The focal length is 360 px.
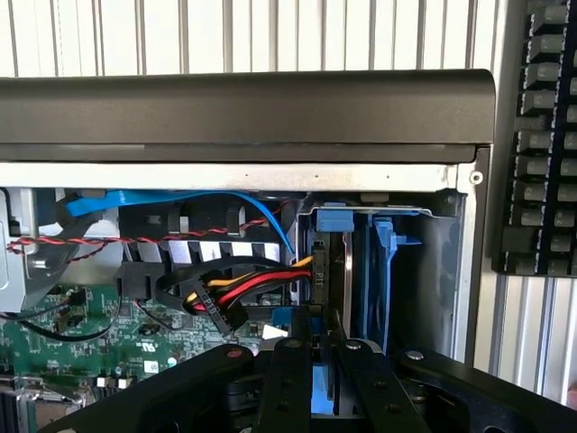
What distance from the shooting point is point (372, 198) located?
149mm

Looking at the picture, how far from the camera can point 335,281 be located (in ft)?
0.552

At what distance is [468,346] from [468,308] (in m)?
0.017

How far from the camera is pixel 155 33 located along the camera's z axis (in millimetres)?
316

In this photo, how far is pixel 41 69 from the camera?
32.7 centimetres

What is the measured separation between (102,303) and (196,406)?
0.933ft

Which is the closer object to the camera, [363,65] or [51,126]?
[51,126]

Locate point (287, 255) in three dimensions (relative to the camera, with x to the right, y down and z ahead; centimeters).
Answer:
(-0.1, 2.2, 21.9)

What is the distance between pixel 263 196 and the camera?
176 millimetres

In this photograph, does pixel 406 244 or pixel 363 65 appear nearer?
pixel 406 244

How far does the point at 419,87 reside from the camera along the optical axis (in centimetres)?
13.6

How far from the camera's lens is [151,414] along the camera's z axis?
77 mm

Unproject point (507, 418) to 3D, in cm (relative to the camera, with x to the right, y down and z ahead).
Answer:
(4.8, 4.4, 7.7)

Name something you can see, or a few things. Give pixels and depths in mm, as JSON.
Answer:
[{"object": "disk", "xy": [330, 270], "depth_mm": 167}]

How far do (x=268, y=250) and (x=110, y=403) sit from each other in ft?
0.488

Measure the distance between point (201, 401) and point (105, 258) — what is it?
28.8 cm

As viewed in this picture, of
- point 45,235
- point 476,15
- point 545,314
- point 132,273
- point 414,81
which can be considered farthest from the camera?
point 545,314

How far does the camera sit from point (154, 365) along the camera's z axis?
0.330 m
